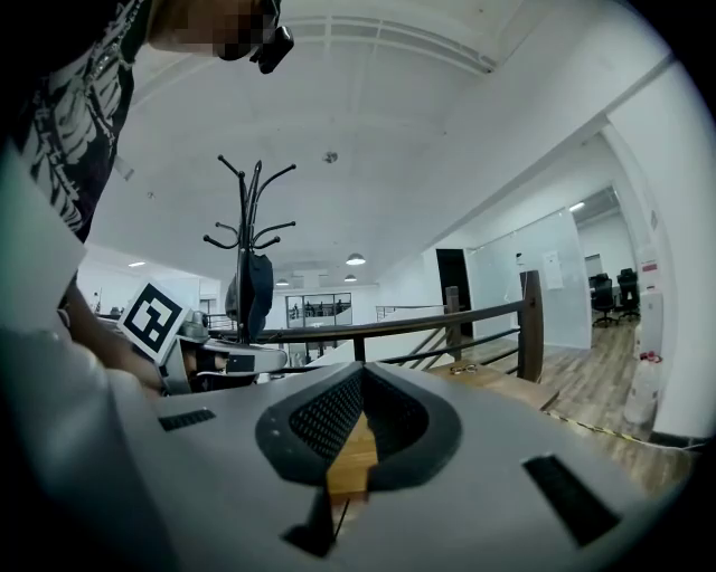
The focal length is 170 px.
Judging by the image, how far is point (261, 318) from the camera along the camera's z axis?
1.552 feet

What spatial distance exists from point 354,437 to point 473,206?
234.4cm

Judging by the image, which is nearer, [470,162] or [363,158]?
[470,162]

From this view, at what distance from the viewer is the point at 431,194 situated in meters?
2.567

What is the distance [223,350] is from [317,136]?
3012 mm

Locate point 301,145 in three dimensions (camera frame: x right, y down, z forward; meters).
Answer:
(-0.980, -2.159, 2.181)

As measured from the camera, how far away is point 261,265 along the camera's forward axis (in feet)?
1.655

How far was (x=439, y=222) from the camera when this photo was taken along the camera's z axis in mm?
2481

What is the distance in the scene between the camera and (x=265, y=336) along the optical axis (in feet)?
2.698

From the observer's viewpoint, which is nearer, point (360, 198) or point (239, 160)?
point (239, 160)

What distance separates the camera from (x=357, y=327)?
92.4 cm

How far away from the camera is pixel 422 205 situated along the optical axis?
9.531ft

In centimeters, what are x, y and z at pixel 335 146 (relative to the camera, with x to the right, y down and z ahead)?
(-45.3, -217.2, 229.2)

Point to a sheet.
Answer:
(552, 268)

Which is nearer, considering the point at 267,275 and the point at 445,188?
the point at 267,275

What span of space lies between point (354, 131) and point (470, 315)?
2.793m

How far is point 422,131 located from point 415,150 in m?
0.418

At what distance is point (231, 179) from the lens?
245.3cm
